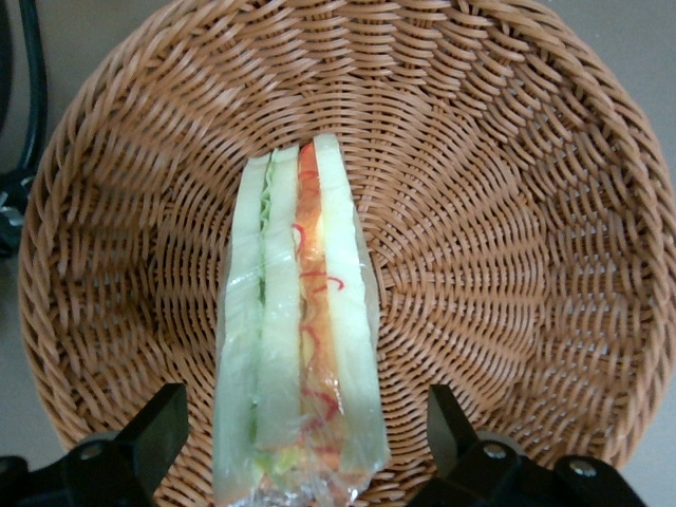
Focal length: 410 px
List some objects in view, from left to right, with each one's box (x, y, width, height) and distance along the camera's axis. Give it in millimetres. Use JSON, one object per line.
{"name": "brown wicker basket", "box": [20, 0, 656, 505], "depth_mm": 218}
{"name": "wrapped sandwich", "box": [213, 134, 176, 372], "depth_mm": 115}

